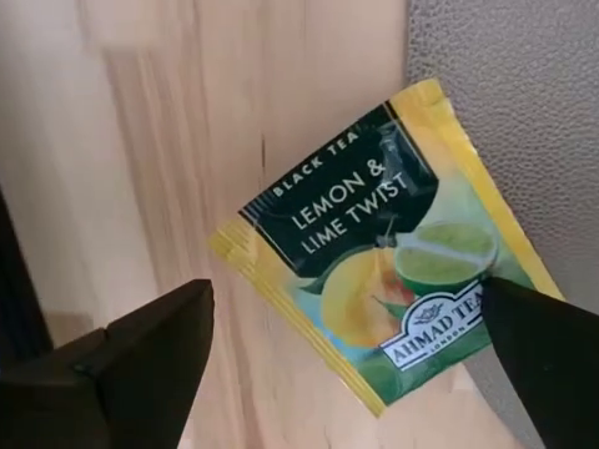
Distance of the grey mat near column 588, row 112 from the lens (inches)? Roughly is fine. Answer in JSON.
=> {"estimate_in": 3}
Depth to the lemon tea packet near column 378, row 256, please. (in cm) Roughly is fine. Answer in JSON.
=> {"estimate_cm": 10}
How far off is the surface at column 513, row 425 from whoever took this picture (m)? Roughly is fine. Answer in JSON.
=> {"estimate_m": 0.12}
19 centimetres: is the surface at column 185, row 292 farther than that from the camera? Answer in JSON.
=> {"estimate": false}
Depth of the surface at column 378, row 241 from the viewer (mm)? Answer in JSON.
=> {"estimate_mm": 98}
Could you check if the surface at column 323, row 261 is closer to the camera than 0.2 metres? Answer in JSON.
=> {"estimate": true}
